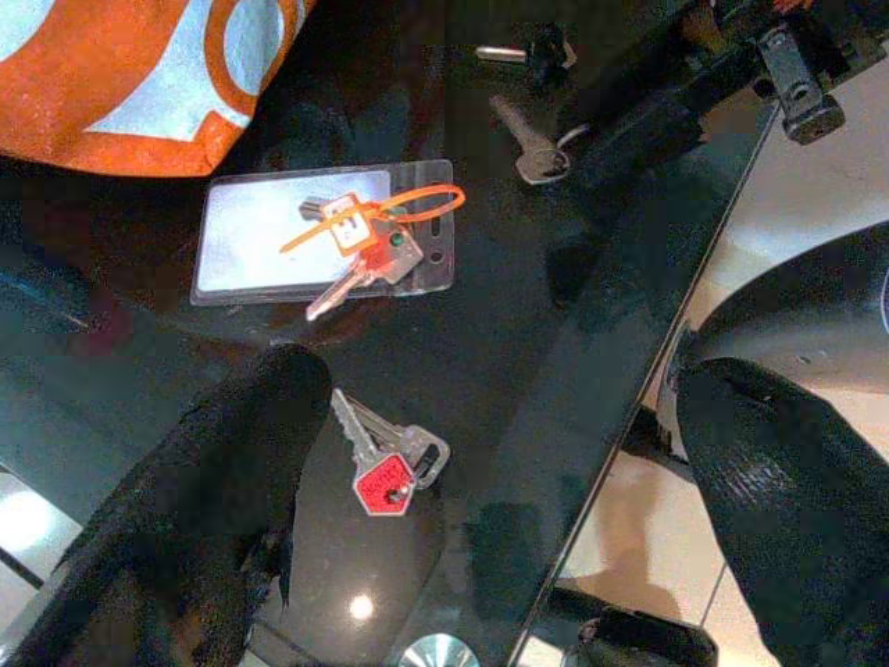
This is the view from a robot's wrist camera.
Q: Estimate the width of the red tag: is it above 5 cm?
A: No
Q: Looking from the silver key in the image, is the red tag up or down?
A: down
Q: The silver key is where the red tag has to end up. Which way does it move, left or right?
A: right
